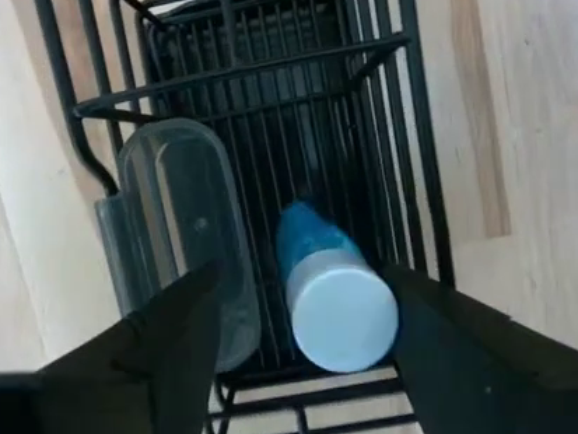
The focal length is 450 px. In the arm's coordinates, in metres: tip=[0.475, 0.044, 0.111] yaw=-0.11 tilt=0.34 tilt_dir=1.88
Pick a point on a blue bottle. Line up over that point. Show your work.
Blue bottle: pixel (332, 301)
Going straight down, the gripper lands at: (304, 280)
Offset right in the picture ≈ 0.007 m
Offset up in the picture ≈ 0.000 m
Picture right, in the arm's axes = (cos(yaw), sin(yaw)) = (cos(-0.11), sin(-0.11)) = (0.994, -0.110)
Picture up, in the arm's axes = (-sin(yaw), cos(yaw)) = (0.110, 0.994)
Move = offset right * picture right + offset up * picture up = 0.007 * (0.994, -0.110) + 0.000 * (0.110, 0.994) = (0.007, -0.001) m
Goal = tip + move = (0.475, 0.044) + (0.007, -0.001) = (0.482, 0.043) m
Length of the move = sqrt(0.007^2 + (-0.001)^2) = 0.007 m
Lined up already (within 0.02 m)? 0.007 < 0.02, so yes
